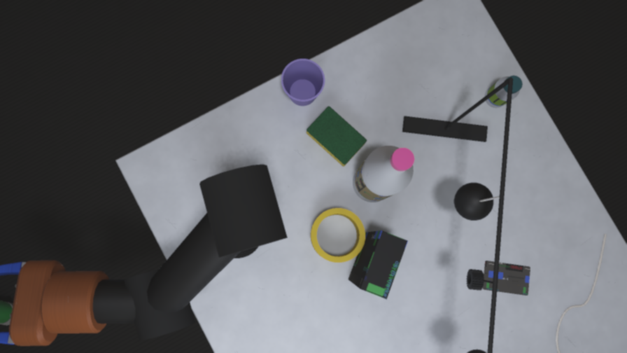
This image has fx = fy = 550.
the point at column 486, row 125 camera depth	105 centimeters
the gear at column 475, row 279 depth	73 centimeters
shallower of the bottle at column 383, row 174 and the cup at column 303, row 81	the bottle
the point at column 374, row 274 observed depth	81 centimeters
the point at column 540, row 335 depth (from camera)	100 centimeters
